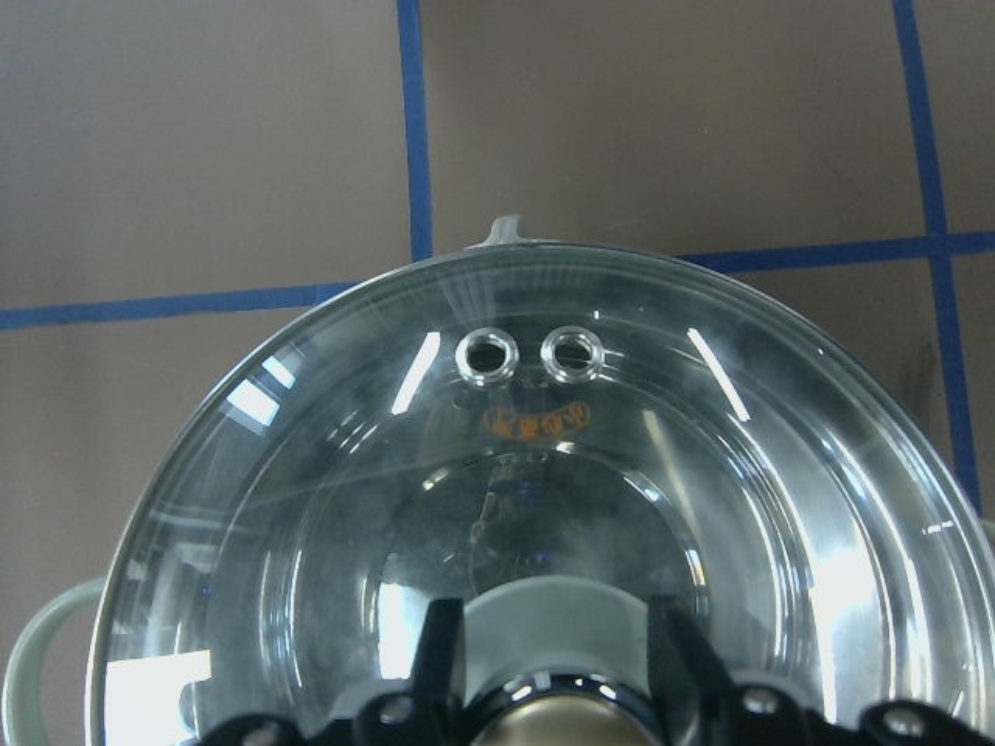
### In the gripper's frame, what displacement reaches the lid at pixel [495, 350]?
1.4 centimeters left, then 6.0 centimeters up, then 7.2 centimeters forward.

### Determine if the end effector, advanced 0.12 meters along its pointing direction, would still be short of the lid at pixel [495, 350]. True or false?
False.

